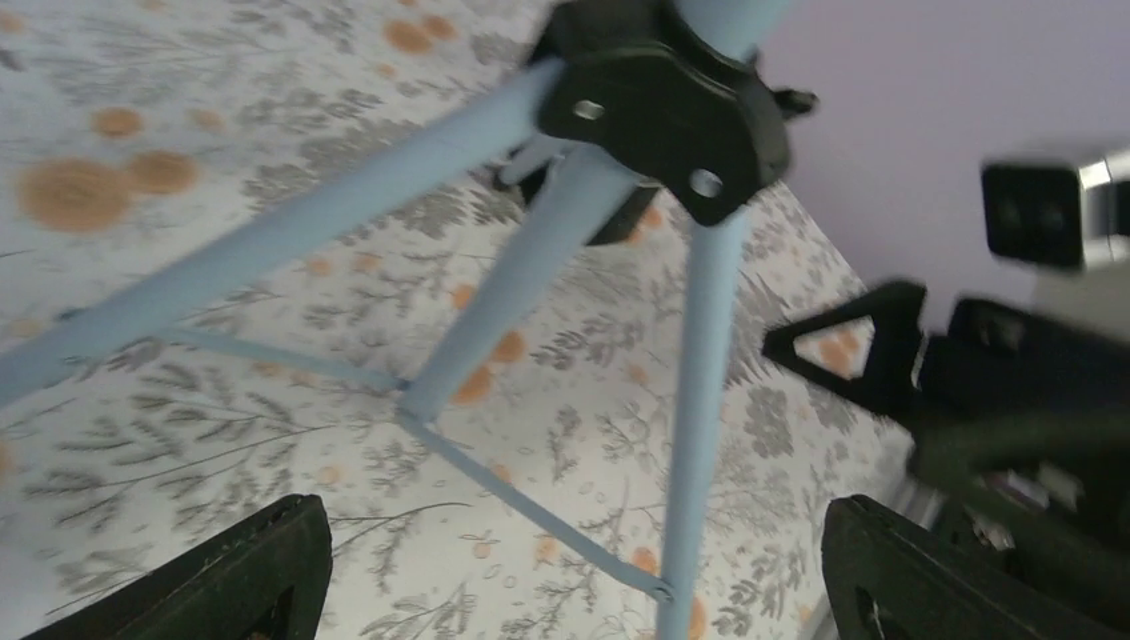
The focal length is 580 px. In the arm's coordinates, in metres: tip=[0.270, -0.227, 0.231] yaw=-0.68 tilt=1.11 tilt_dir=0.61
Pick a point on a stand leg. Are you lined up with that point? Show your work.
Stand leg: pixel (716, 243)
Going straight down, the gripper lands: below the image
Error right in the image: about 0.033 m
Error up in the image: about 0.069 m
Image right, in the arm's axes = (cos(yaw), sin(yaw)) = (cos(-0.68), sin(-0.68)) = (0.778, -0.629)
Image up, in the arm's axes = (-sin(yaw), cos(yaw)) = (0.629, 0.778)
Move = error right * image right + error up * image up = 0.033 * (0.778, -0.629) + 0.069 * (0.629, 0.778) = (0.069, 0.033) m
Target = tip + move = (0.270, -0.227) + (0.069, 0.033) = (0.339, -0.194) m
Distance to move = sqrt(0.069^2 + 0.033^2) = 0.076 m
Lined up (within 0.02 m)? 0.076 >= 0.02, so no
